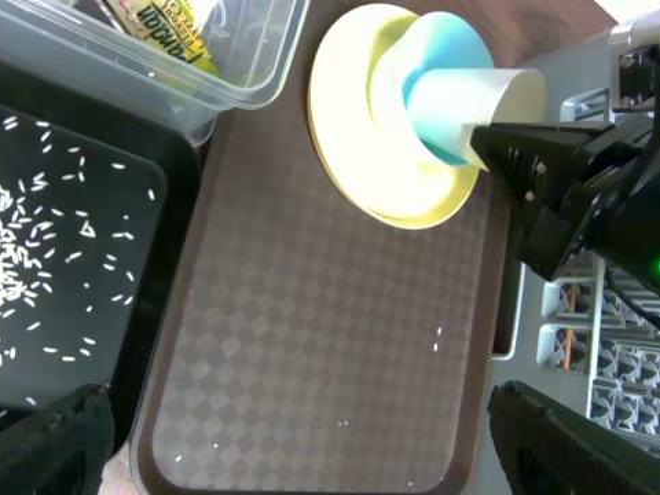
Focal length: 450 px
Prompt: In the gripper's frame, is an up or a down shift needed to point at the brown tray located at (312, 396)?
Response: Down.

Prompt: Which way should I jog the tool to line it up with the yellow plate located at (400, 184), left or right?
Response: Right.

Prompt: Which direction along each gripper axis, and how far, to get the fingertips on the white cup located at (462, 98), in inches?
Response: Right 4.4 inches; up 1.2 inches; forward 9.8 inches.

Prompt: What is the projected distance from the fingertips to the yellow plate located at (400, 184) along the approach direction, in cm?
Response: 29.4 centimetres.

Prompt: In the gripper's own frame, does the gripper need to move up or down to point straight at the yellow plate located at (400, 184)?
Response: Down.

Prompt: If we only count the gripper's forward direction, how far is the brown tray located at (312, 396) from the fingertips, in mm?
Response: 179 millimetres.

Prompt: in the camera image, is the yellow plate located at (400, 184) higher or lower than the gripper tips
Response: Higher.

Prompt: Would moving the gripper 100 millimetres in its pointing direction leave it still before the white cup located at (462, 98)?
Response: Yes.

